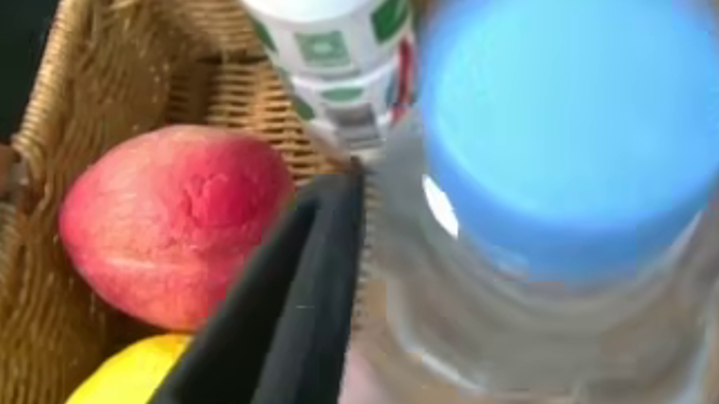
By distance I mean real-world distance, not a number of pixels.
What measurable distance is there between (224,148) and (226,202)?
19 millimetres

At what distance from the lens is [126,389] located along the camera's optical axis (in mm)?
219

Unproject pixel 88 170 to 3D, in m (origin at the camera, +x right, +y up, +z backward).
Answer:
(-0.083, 0.010, -0.247)

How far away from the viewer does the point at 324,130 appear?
0.268 meters

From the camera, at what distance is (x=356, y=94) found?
0.796ft

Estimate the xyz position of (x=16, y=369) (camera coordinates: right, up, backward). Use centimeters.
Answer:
(-10.0, -5.0, -23.4)

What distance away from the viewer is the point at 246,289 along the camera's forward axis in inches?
3.83

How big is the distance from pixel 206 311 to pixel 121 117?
0.097 meters

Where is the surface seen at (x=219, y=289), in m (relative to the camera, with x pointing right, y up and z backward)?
(-0.041, -0.027, -0.230)

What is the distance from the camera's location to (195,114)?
0.321 meters

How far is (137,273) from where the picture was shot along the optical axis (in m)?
0.232

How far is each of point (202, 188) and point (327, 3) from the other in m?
0.067

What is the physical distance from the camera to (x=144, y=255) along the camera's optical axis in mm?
230

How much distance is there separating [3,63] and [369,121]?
18.7 cm

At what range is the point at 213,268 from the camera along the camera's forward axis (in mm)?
227

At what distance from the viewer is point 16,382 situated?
0.234 m
